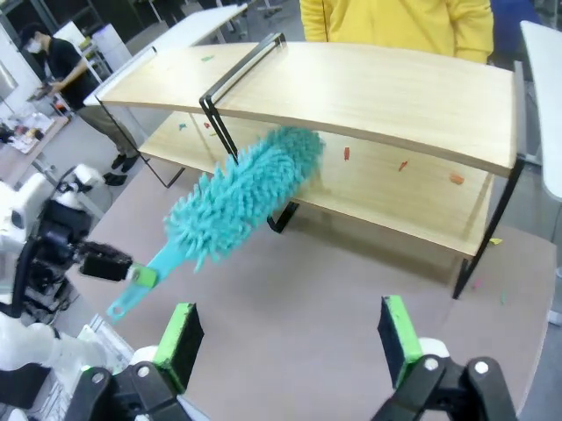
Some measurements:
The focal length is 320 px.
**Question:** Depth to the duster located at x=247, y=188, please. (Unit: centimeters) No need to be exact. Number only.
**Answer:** 44

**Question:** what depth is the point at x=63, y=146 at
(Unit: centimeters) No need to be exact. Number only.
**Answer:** 332

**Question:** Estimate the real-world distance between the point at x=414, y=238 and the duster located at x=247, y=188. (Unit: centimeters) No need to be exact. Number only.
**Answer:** 25

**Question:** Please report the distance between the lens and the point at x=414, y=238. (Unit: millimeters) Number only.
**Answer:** 433

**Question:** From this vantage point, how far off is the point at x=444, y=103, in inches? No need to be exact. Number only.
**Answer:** 13

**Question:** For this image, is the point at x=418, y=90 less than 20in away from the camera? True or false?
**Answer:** true

